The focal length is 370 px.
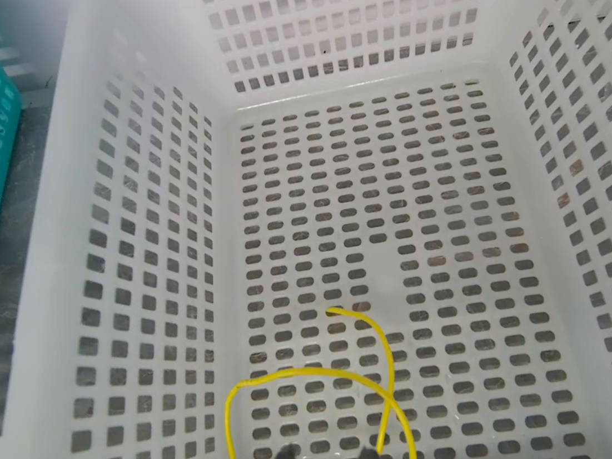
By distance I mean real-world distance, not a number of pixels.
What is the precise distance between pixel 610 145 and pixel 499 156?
0.064 m

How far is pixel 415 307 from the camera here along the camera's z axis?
0.675 feet

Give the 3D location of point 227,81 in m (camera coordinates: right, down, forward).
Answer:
(-0.052, -0.092, 0.263)

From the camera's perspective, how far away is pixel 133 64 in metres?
0.205

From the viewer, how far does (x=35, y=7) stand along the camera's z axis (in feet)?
0.998

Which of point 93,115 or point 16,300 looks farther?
point 16,300

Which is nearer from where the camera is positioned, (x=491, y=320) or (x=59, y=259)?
(x=59, y=259)

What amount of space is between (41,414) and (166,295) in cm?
6.9

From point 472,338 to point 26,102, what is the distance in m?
0.386

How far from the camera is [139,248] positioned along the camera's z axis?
17.8 cm

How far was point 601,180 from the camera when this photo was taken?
17.4cm

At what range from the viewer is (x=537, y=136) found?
0.216m

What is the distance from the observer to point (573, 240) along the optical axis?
0.191 meters

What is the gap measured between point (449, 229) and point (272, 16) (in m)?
0.160

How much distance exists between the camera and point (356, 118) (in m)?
0.263

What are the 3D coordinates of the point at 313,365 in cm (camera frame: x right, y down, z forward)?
(0.5, 7.3, 20.8)

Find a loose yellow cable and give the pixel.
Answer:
(318, 417)
